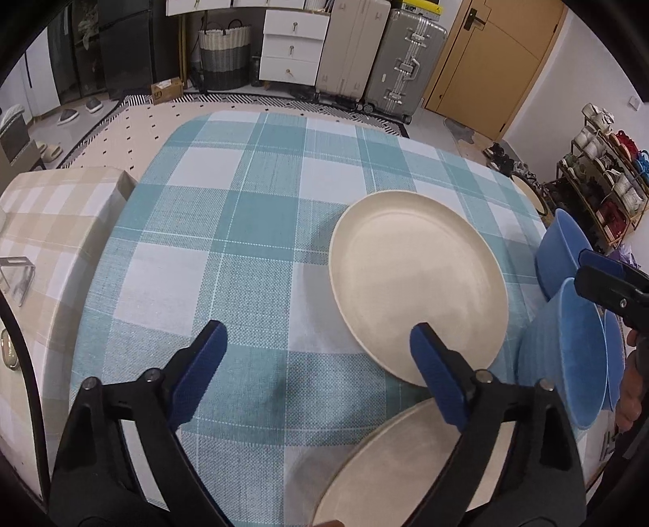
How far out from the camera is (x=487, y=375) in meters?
0.064

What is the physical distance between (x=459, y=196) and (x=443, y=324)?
0.796 ft

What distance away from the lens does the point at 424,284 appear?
0.252 meters

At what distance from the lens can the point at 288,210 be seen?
270mm

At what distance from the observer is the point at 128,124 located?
1.254m

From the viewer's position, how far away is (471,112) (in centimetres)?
212.0

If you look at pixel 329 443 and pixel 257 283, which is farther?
pixel 257 283

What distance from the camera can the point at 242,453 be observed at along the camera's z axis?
139 mm

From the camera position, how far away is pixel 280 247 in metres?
0.243

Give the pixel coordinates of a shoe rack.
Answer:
(607, 188)

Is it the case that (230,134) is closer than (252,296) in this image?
No

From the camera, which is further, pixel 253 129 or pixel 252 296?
pixel 253 129

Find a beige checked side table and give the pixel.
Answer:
(53, 226)

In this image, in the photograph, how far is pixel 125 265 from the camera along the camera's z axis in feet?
0.644

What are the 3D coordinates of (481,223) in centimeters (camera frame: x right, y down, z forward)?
(26.4, -5.6, 33.6)

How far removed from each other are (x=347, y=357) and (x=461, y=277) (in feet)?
0.582

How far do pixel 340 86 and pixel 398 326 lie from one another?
1.990 metres

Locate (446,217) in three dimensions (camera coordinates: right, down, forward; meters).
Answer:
(0.175, -0.056, 0.303)

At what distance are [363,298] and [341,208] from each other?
0.374 ft
